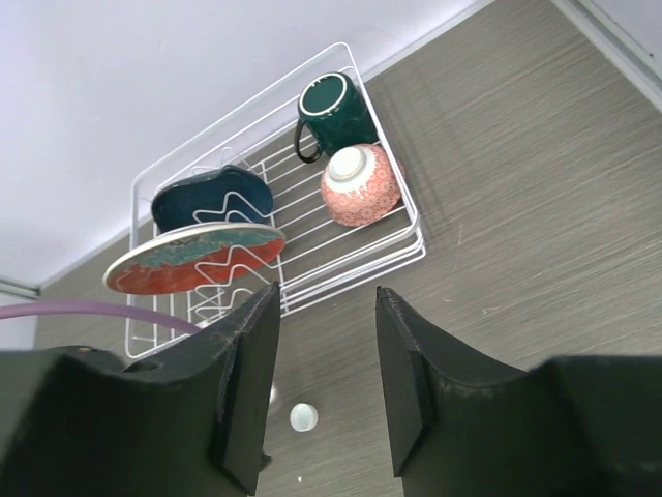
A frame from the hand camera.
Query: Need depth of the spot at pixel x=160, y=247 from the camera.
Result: 17.4 inches
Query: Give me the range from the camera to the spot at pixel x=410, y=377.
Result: 3.3 inches
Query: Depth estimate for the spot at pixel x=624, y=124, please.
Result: 17.1 inches
